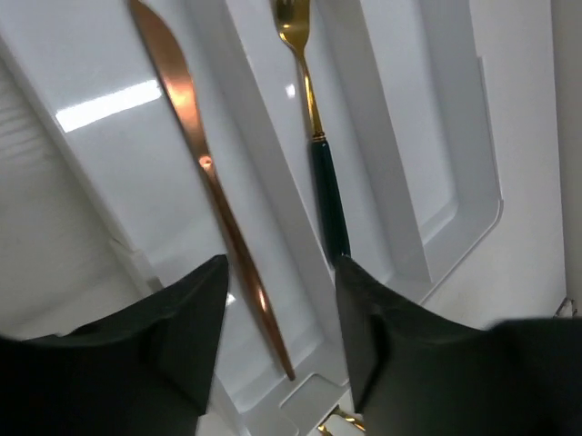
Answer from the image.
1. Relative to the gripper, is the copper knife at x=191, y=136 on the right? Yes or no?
No.
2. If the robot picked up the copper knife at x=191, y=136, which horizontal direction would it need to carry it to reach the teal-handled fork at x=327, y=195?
Right.
